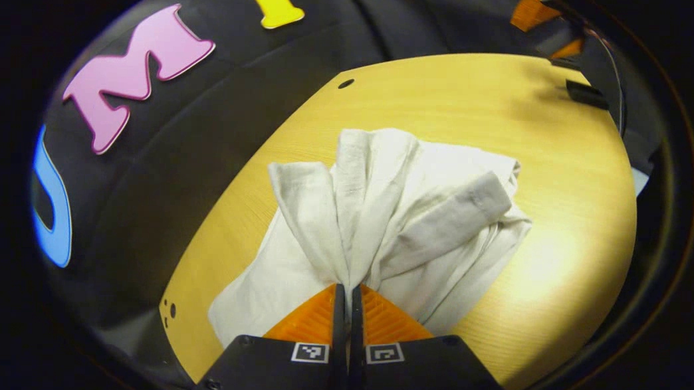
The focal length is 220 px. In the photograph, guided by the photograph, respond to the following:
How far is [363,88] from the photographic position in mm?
502

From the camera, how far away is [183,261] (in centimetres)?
45.4

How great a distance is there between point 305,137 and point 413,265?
41.3 cm

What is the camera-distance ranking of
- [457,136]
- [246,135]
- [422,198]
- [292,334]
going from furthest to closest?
[246,135] > [457,136] > [422,198] > [292,334]

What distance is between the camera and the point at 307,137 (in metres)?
0.462

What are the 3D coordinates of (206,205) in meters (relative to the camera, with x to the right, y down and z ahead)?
(-0.393, 0.034, 0.501)

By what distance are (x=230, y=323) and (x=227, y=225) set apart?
289 millimetres

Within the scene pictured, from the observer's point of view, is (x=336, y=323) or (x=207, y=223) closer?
(x=336, y=323)

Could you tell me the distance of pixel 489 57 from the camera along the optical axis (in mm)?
331

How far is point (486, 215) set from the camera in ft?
0.412

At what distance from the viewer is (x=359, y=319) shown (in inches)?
3.58

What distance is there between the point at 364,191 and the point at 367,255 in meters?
0.059

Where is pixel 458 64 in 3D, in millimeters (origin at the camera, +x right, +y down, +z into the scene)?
(267, -357, 368)

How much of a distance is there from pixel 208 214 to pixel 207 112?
316 mm

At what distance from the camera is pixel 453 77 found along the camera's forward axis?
0.342 metres

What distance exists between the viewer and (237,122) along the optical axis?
493 mm

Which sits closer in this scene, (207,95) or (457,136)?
(457,136)

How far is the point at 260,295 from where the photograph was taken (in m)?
0.184

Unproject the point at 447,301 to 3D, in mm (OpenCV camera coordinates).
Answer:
(72, 89, 124)

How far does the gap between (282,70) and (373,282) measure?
0.678 m

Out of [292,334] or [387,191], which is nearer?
[292,334]

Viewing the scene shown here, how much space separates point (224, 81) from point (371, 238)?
563 millimetres

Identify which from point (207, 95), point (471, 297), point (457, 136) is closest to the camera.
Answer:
point (471, 297)
